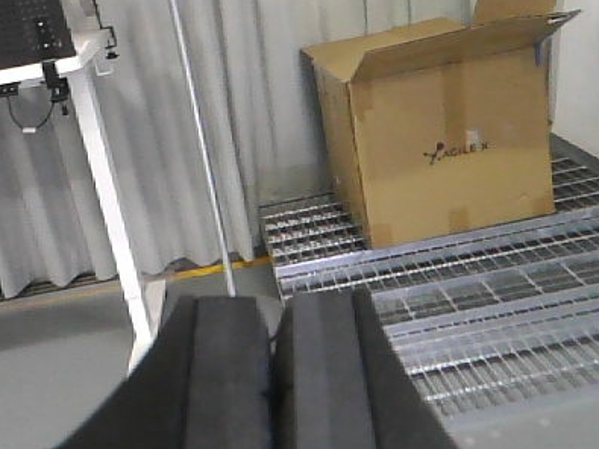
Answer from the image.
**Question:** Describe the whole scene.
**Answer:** An open cardboard box sits on metal grating in front of a pale curtain. A white table with dark equipment on it stands to the left, near a thin upright pole. Dark gripper fingers show at the bottom of the view.

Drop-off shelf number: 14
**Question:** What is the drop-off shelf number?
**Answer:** Shelf 14

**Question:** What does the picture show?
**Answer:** It shows a gripper's view of an indoor space with an open cardboard box resting on metal grating near a grey curtain.

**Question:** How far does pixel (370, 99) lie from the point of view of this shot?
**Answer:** 179 centimetres

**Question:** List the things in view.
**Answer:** Cardboard box, metal grating, curtain, white table, thin pole, dark gripper fingers

